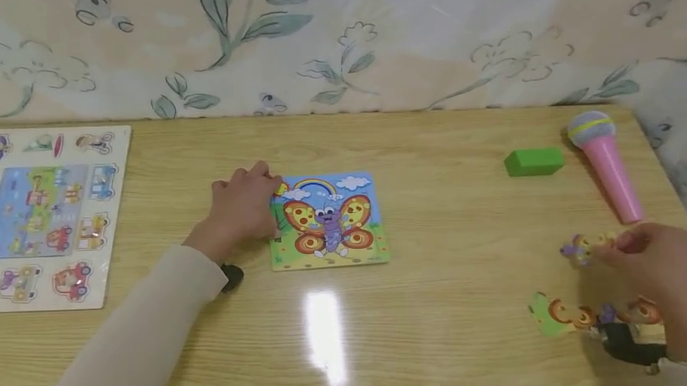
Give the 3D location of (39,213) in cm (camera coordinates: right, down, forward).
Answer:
(-40.1, 2.9, 46.7)

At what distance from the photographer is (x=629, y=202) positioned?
0.58 meters

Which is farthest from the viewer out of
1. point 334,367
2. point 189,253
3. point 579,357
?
point 579,357

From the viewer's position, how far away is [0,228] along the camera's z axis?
0.45m

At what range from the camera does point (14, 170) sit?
49.7 cm

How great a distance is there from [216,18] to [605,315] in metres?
0.59

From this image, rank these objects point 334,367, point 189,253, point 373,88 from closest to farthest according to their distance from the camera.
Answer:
point 189,253 < point 334,367 < point 373,88

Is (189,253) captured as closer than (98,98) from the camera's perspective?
Yes

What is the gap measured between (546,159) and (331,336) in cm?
39.4

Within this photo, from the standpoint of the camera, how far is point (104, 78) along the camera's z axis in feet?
1.60

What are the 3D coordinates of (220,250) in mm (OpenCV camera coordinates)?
(-124, 65, 381)

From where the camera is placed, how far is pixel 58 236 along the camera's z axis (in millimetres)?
455

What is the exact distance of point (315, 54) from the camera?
50.3 centimetres

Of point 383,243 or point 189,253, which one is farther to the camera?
point 383,243

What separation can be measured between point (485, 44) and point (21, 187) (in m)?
0.64

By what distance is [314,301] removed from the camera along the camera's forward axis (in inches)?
18.09

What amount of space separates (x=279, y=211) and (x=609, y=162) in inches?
17.76

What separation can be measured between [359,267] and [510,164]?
275 mm

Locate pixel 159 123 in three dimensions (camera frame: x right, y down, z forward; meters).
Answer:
(-0.280, -0.118, 0.576)

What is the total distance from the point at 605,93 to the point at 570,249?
0.982 feet

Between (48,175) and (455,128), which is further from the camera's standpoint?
(455,128)

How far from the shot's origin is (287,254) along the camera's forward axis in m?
0.49

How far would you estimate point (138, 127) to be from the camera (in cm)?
56.7
